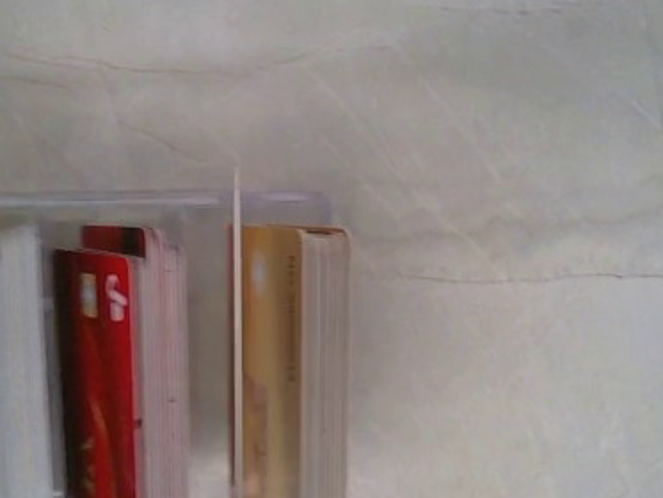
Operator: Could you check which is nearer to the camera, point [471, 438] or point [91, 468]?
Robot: point [91, 468]
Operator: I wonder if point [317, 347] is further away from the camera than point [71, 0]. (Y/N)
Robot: N
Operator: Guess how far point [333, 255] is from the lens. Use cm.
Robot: 13.8
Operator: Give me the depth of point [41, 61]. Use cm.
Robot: 20.5
